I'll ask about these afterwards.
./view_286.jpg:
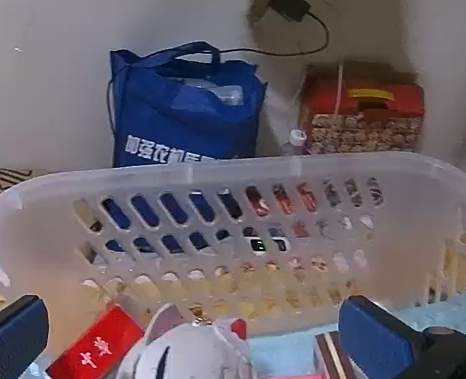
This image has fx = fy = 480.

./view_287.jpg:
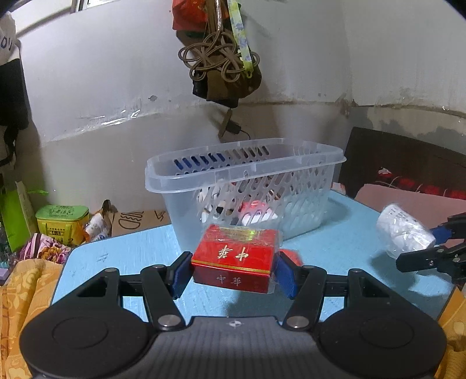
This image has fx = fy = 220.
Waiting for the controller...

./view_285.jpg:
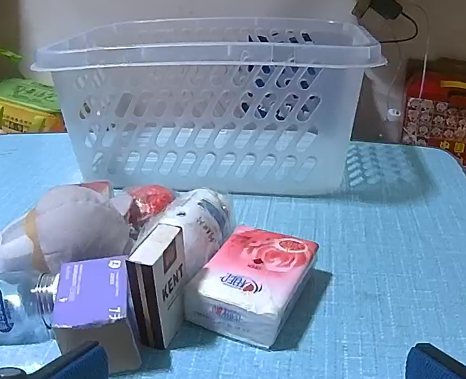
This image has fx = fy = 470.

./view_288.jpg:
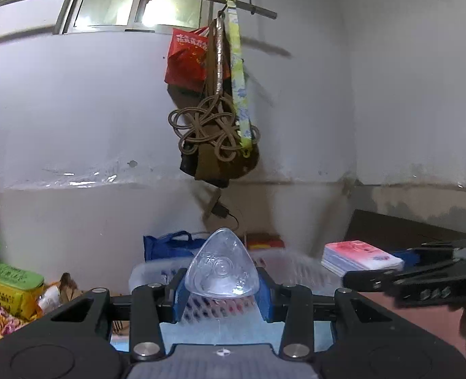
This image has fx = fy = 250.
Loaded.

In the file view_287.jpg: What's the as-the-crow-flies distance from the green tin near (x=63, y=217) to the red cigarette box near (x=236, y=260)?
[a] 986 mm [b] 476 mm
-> a
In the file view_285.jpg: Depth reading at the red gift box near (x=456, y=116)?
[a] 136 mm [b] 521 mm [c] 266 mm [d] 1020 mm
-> d
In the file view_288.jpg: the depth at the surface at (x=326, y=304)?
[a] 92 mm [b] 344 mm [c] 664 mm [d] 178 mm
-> a
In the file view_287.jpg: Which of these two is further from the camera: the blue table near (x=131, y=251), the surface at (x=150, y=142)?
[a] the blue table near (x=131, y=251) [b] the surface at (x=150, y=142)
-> b
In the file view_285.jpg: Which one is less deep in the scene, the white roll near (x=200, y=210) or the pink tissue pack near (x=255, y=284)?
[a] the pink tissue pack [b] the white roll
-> a
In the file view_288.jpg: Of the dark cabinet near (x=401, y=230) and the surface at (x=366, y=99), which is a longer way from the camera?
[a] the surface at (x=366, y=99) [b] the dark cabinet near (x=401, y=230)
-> a
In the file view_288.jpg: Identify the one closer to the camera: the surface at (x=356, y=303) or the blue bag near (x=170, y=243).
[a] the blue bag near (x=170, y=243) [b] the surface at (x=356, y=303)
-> b
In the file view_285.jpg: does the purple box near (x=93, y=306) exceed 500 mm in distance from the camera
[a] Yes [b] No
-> b
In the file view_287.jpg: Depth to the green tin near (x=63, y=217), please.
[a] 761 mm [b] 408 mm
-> a
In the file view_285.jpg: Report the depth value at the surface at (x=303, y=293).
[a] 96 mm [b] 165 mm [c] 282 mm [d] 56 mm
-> c
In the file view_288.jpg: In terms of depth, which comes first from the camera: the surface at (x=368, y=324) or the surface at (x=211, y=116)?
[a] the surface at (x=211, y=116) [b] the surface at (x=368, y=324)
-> b
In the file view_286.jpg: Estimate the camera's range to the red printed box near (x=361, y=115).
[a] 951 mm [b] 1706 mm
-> a
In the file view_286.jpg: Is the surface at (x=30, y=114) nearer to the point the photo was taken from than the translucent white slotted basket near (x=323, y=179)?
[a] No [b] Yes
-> a
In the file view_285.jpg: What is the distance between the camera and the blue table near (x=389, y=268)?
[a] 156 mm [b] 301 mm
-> b
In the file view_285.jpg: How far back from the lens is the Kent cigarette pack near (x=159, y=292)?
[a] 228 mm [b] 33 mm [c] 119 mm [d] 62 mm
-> a
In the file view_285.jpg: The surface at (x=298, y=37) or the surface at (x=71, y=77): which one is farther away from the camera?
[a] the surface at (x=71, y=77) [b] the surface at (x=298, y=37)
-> b
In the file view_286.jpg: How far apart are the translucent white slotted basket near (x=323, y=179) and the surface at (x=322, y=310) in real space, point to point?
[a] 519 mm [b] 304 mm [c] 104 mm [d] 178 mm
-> c
